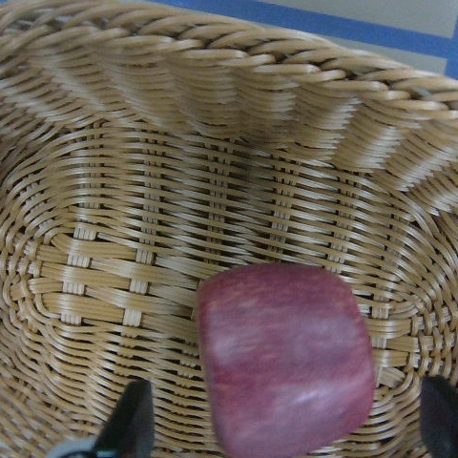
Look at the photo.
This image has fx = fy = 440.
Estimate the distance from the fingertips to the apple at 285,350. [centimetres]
1.6 centimeters
